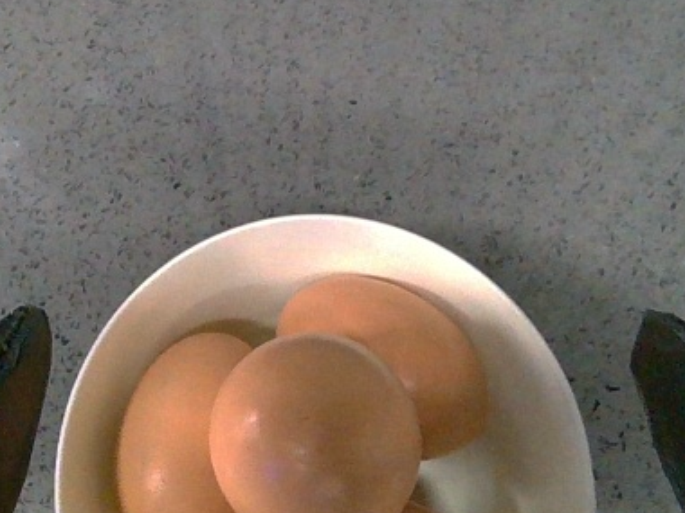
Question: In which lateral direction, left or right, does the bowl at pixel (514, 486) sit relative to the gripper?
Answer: right

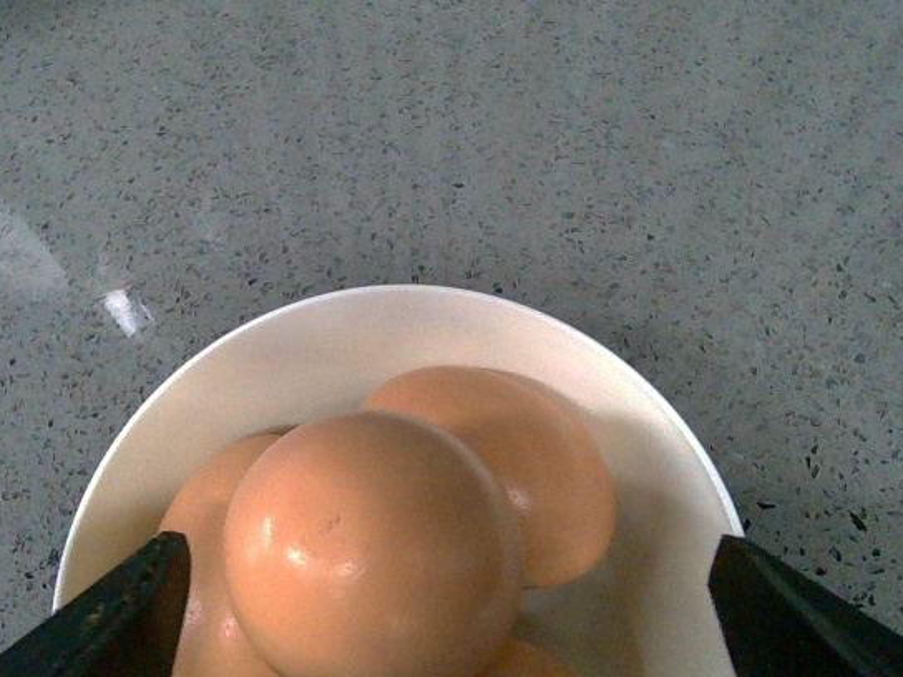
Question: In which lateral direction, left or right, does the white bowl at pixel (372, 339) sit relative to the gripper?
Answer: left

